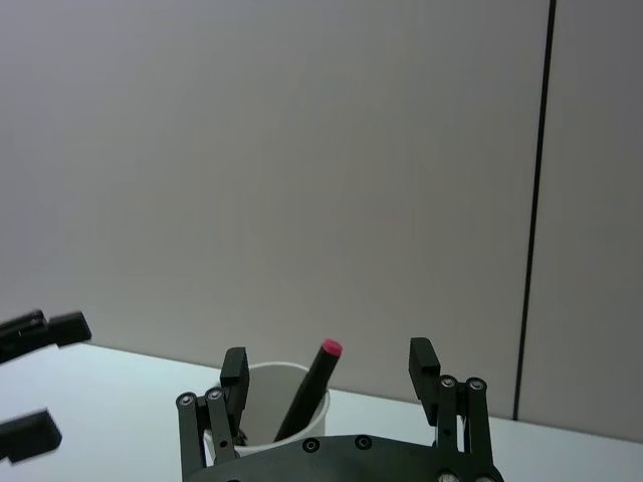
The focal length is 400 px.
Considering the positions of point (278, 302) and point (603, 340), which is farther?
point (278, 302)

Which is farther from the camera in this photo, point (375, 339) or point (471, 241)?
point (375, 339)

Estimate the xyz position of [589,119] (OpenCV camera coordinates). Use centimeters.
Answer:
(19.2, -8.6, 27.8)

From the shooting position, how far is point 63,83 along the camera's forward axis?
42.9 cm

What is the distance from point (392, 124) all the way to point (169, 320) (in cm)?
35.6

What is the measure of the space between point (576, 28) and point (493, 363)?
0.275 meters

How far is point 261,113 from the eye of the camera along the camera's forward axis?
1.195 ft

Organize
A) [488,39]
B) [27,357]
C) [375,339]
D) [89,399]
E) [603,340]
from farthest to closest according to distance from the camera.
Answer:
[27,357], [89,399], [375,339], [603,340], [488,39]

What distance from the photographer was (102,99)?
41.9 centimetres

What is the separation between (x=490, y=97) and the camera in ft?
0.971

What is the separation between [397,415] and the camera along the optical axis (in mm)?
391

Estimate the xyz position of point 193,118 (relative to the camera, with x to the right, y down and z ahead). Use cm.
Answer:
(-12.4, -12.1, 39.0)

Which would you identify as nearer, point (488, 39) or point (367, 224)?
point (488, 39)

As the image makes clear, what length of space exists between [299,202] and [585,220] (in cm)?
23.7

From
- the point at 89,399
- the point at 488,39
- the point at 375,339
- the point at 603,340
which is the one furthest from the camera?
the point at 89,399

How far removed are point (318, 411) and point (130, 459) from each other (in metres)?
0.216

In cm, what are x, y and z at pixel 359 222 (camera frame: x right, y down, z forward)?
(3.7, -1.7, 36.5)

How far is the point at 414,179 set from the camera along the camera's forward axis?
335 mm

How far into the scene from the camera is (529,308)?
0.335 metres

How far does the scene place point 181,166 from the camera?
413 millimetres

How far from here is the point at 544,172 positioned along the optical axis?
0.983 ft

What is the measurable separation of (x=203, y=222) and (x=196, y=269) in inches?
2.37

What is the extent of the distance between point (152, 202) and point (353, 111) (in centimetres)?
24.9
